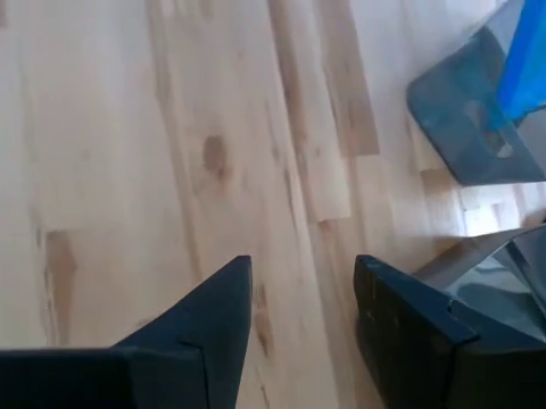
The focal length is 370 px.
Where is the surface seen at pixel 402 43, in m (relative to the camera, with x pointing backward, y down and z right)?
(-0.364, -0.159, 0.127)

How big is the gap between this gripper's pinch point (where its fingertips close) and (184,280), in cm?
14.9

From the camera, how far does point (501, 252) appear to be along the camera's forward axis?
32.0cm

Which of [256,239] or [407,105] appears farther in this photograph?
[407,105]

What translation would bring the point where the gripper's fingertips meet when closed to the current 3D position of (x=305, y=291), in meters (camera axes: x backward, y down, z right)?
(-0.166, 0.046, 0.015)

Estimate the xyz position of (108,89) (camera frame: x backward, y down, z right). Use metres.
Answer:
(-0.237, -0.075, -0.107)

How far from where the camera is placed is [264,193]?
0.274 m

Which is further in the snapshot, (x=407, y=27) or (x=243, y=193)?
(x=407, y=27)

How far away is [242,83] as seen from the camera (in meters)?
0.281

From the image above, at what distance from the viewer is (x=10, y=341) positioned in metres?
0.195

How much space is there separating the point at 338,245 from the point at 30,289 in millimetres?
209

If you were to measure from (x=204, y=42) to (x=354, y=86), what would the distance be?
136 mm

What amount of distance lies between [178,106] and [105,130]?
0.051 meters

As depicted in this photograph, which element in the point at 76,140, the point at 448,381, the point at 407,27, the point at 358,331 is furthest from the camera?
the point at 407,27

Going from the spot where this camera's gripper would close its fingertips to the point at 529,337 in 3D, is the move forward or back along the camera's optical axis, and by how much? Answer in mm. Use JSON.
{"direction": "back", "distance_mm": 50}

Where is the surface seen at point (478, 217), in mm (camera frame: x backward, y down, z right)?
(-372, 13, 207)

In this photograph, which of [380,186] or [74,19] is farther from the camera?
[380,186]

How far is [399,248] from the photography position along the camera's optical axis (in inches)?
12.64

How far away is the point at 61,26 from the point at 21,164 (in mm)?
93

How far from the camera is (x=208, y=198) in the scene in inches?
10.03

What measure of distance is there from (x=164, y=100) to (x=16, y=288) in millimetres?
145

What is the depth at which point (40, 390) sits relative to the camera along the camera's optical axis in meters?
0.036

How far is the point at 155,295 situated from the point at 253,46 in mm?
201

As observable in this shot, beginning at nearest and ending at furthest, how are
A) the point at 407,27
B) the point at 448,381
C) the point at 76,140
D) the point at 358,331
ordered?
the point at 448,381, the point at 76,140, the point at 358,331, the point at 407,27

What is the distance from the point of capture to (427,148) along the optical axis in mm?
355

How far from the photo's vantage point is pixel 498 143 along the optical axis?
0.306m

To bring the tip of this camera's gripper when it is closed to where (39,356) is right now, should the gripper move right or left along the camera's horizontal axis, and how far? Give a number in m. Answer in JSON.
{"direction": "left", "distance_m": 0.032}
